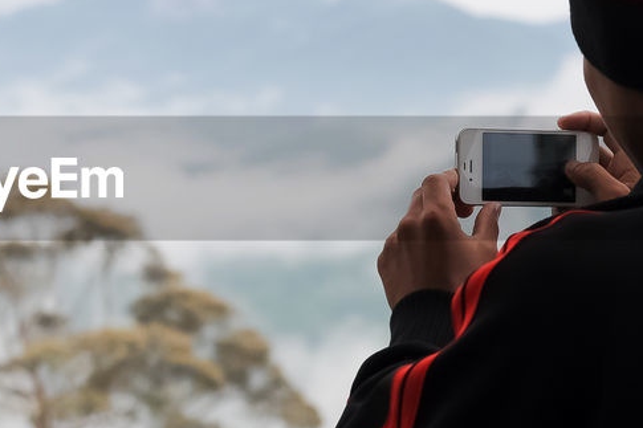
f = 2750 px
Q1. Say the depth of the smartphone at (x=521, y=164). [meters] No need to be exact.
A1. 2.3 m

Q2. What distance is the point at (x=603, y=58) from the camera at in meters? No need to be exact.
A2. 2.1 m

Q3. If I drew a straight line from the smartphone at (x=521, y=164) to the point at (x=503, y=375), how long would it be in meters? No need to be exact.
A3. 0.4 m

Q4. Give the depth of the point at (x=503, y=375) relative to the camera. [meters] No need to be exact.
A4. 2.0 m

